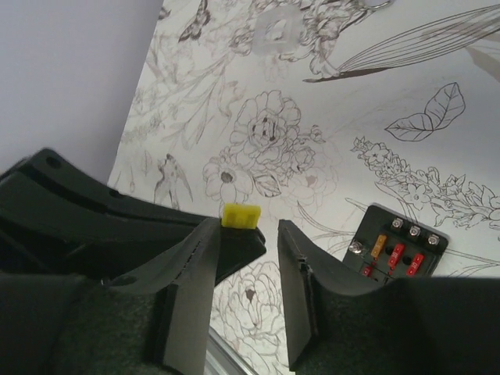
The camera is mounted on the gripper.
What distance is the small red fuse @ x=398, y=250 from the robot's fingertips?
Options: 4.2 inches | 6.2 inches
6.2 inches
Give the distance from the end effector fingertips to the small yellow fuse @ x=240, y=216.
0.4 inches
